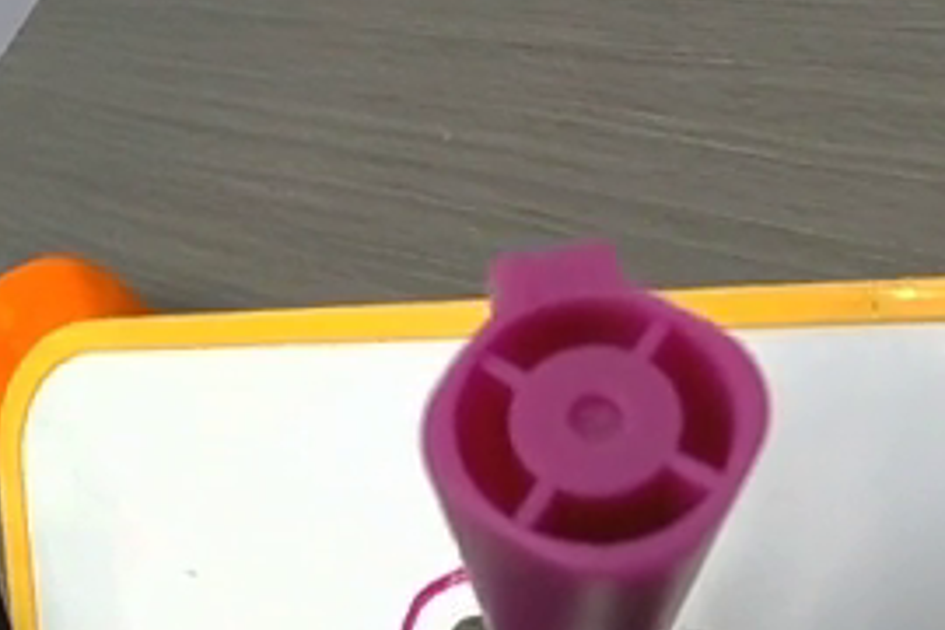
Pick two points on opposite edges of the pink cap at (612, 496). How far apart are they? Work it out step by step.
Actual span ≈ 1.6 cm
Endpoints: (431, 406), (710, 545)
Apparent span = √((710 − 431)² + (545 − 406)²) = 312 px
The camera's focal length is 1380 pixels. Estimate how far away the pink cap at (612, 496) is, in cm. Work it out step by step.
Distance from the camera = focal length × actual span ÷ apparent span = 1380 × 1.6 ÷ 312 = 7.1 cm
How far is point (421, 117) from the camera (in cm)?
48.8
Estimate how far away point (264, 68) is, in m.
0.54
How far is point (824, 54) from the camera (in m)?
0.42
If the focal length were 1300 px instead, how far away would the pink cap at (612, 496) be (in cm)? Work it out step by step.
Distance from the camera = focal length × actual span ÷ apparent span = 1300 × 1.6 ÷ 312 = 6.7 cm
